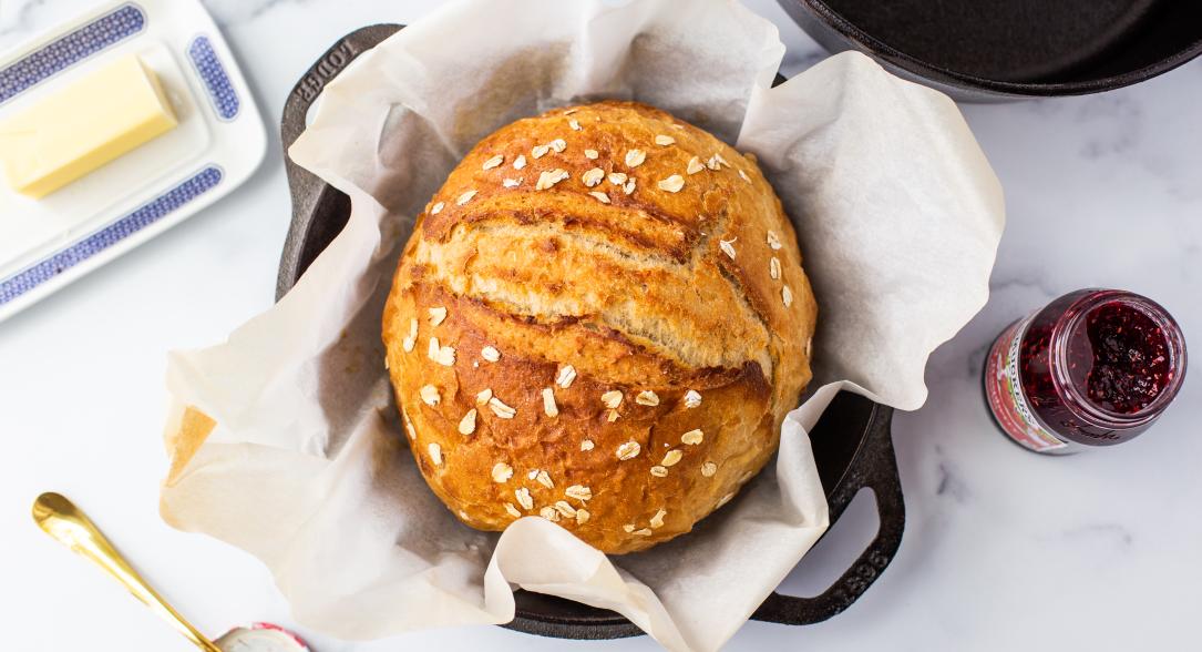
* **the bread loaf depth (cm):** 52
* **the glass jar of jam camera distance (cm):** 59
* **Distance (the black cast iron pan near <833, 439>, the glass jar of jam near <1086, 372>) (cm):** 12
* **sensor-to-black cast iron pan near <833, 439> distance (cm):** 59
